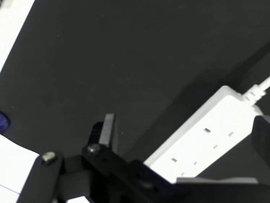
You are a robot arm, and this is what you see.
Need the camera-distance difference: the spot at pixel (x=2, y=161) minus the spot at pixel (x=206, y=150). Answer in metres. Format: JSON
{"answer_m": 0.084}
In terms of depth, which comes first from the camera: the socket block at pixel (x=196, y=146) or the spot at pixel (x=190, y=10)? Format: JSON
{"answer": "spot at pixel (x=190, y=10)"}
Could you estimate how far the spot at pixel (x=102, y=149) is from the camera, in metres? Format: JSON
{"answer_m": 0.113}
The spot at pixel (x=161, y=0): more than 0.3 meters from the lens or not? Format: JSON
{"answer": false}
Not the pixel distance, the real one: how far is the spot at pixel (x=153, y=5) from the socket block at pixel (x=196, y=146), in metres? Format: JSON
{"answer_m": 0.151}
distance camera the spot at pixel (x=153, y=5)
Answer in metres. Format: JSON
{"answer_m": 0.216}
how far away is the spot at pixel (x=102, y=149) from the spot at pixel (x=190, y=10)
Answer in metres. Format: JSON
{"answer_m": 0.157}
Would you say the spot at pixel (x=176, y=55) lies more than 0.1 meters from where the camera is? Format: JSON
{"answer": true}
